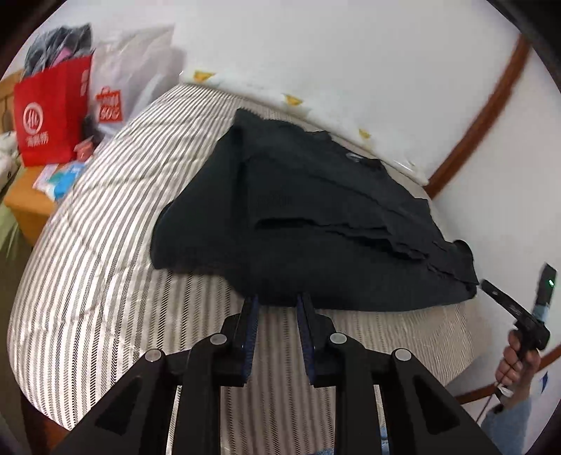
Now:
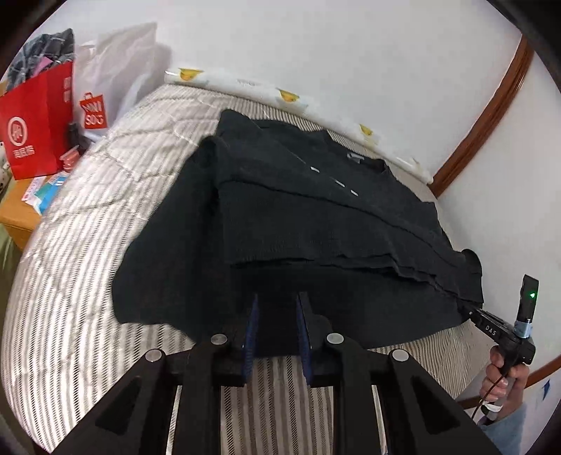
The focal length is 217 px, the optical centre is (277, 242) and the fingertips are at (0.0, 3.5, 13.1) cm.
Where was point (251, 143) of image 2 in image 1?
[268, 134]
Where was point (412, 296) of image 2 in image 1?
[406, 272]
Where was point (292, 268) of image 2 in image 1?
[303, 232]
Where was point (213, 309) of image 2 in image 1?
[236, 267]
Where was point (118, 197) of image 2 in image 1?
[147, 174]
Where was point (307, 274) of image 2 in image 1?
[315, 240]
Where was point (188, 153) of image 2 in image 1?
[208, 143]
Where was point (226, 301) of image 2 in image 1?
[246, 262]
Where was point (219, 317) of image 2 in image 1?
[243, 271]
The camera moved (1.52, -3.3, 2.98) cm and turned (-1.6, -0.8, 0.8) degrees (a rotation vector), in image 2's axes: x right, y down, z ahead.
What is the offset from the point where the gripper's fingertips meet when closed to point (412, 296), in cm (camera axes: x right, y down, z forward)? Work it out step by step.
Same point in image 1: (406, 272)
Lens distortion: too large to triangulate
Estimated depth ≈ 21.2 cm
Right of the camera ≈ 15.8 cm
Down from the camera ≈ 6.4 cm
From the fingertips = (right, down, depth) - fingertips = (15.8, 6.4, 21.2) - (0.0, 3.5, 13.1) = (15.8, 2.9, 8.1) cm
Between the fingers? no
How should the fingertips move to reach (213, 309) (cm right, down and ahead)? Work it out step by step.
Same point in image 1: (236, 267)
Lens distortion: too large to triangulate
Estimated depth ≈ 13.8 cm
Right of the camera ≈ -4.4 cm
Down from the camera ≈ 4.6 cm
From the fingertips = (right, down, depth) - fingertips = (-4.4, 4.6, 13.8) - (0.0, 3.5, 13.1) = (-4.4, 1.1, 0.7) cm
Between the fingers? maybe
